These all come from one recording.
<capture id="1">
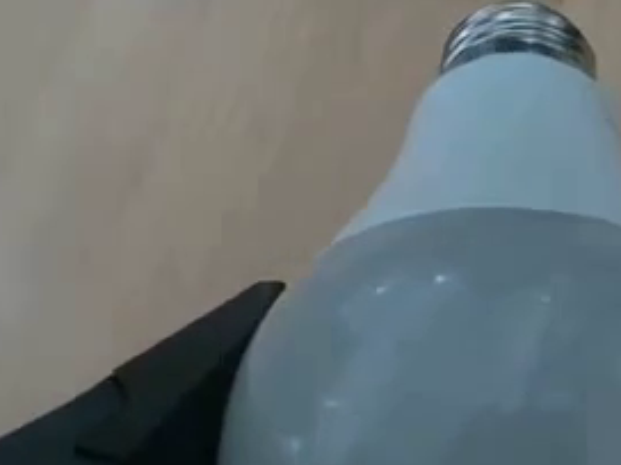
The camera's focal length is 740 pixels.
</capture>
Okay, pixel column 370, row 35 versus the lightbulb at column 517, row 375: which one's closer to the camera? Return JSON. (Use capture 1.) {"answer": "lightbulb at column 517, row 375"}
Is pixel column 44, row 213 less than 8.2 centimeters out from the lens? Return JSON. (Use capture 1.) {"answer": false}
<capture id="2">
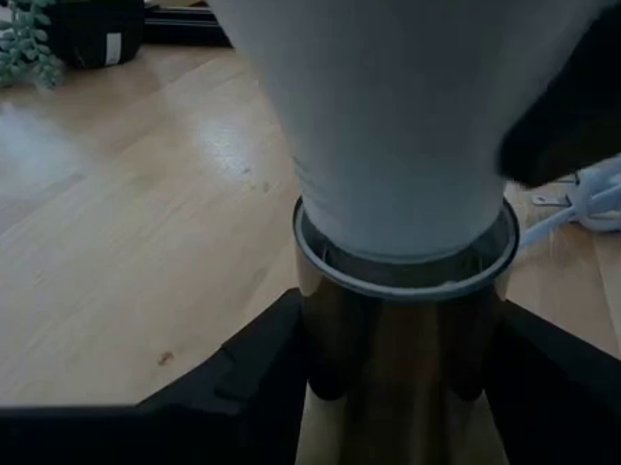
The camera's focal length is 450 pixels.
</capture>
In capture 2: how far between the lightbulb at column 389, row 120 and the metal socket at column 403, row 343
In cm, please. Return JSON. {"answer_cm": 3.8}
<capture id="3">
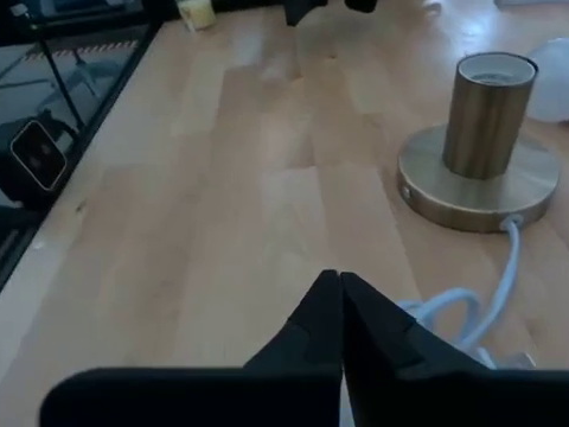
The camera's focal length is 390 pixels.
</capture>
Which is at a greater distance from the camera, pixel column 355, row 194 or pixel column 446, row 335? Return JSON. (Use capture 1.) {"answer": "pixel column 355, row 194"}
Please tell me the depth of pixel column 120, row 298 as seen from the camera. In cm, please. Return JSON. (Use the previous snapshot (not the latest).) {"answer_cm": 17.8}
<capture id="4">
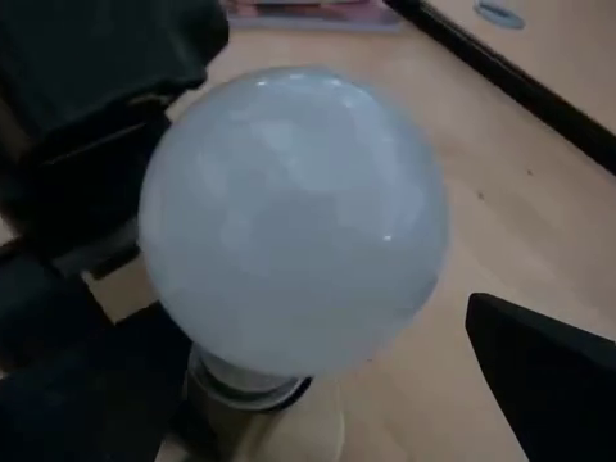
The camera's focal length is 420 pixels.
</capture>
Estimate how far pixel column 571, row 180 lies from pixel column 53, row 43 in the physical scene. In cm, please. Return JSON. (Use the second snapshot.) {"answer_cm": 40.8}
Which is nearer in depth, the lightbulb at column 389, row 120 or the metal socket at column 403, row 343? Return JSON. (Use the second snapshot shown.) {"answer": "lightbulb"}
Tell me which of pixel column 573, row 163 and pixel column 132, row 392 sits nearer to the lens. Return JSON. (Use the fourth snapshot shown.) {"answer": "pixel column 132, row 392"}
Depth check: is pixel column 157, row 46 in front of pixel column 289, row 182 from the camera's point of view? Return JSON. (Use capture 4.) {"answer": false}
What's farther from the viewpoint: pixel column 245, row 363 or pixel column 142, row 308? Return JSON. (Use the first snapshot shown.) {"answer": "pixel column 142, row 308"}
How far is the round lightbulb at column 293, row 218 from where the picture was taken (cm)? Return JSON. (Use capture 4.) {"answer_cm": 6.7}
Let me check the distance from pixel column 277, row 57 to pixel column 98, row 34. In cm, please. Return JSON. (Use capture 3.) {"answer_cm": 35.3}
